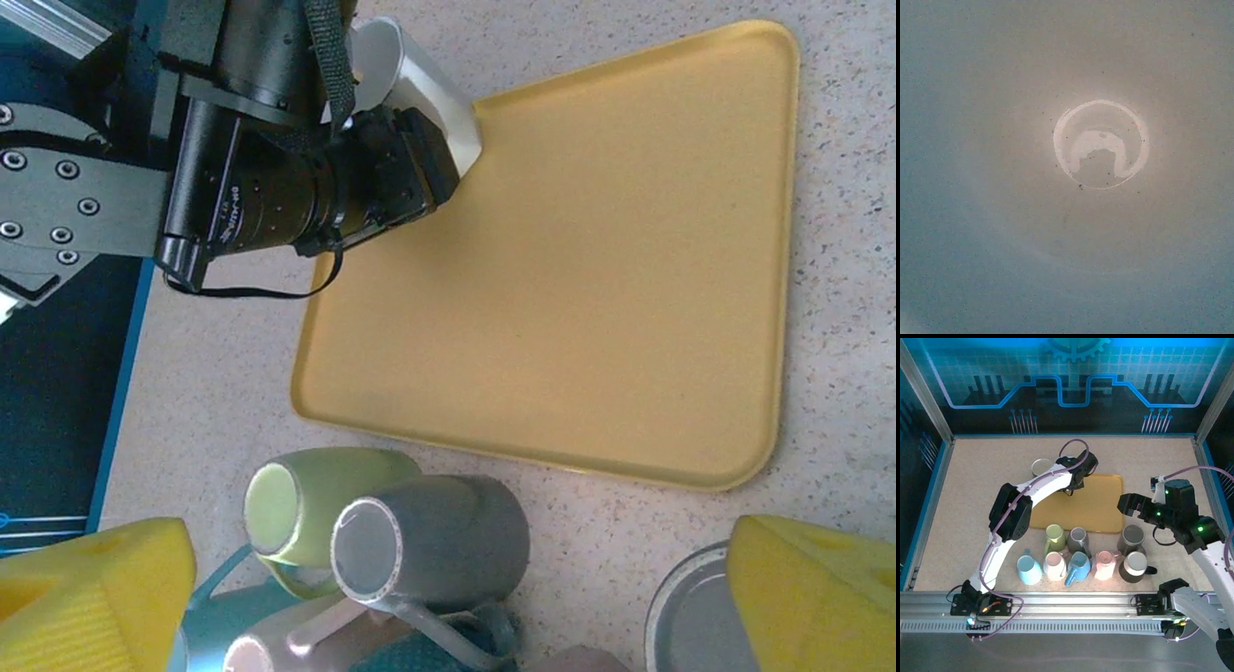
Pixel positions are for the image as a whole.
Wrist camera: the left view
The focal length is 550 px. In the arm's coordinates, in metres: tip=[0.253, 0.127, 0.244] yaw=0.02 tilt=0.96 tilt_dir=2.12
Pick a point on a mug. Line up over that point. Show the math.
Mug: at (420, 78)
Spot straight below the gripper: (732, 530)
Offset right in the picture ≈ -0.122 m
Offset up in the picture ≈ 0.274 m
Picture right, in the arm's axes = (cos(yaw), sin(yaw)) = (cos(0.02), sin(0.02)) = (1.000, 0.020)
Picture up, in the arm's axes = (-sin(yaw), cos(yaw)) = (-0.020, 1.000)
Move = offset right · picture right + offset up · picture up = -0.122 · (1.000, 0.020) + 0.274 · (-0.020, 1.000) = (-0.127, 0.272) m
New position = tip + move = (0.253, 0.127) + (-0.127, 0.272) = (0.126, 0.399) m
Distance to move = √((-0.127)² + 0.272²) = 0.300 m
Lined up before moving (within 0.02 m)? 0.300 ≥ 0.02, so no
